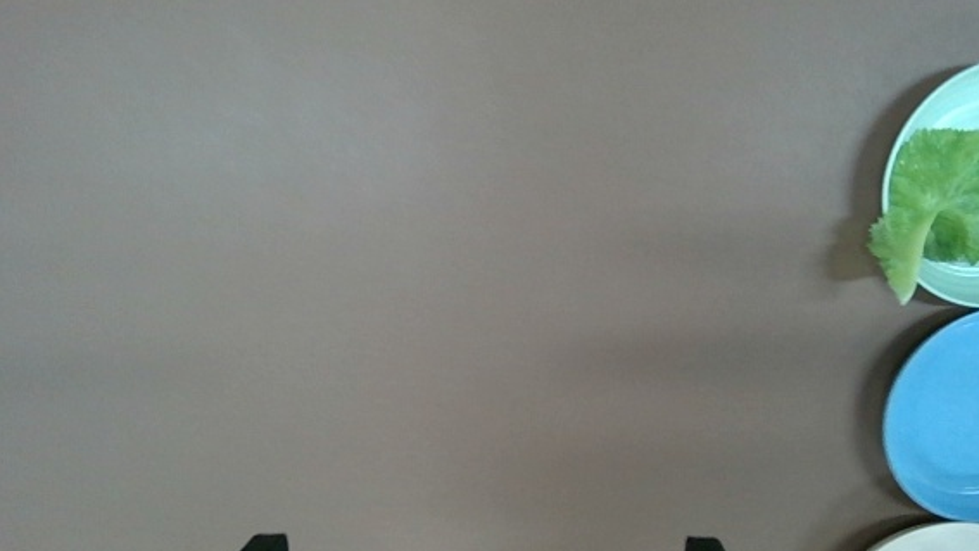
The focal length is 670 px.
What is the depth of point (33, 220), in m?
0.551
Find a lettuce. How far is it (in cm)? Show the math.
Location: (962, 189)
Edges: (919, 130), (975, 262)
Apparent size = sqrt((975 - 919)^2 + (262 - 130)^2) = 143 px
Real size: about 11.8 cm
Distance from the camera = focal length * real size / apparent size = 670 * 11.8 / 143 = 55.3 cm
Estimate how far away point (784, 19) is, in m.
0.528
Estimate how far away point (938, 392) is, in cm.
58.5
